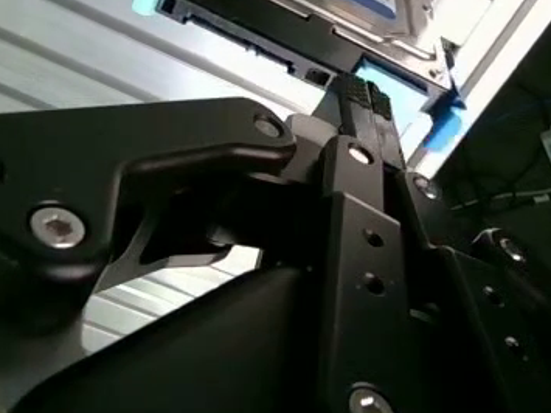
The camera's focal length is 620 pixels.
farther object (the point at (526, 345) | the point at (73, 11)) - The point at (73, 11)
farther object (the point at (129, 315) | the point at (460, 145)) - The point at (460, 145)
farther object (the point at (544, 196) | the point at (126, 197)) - The point at (544, 196)
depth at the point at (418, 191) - 4.9 inches
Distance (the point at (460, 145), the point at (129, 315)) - 39.0 inches
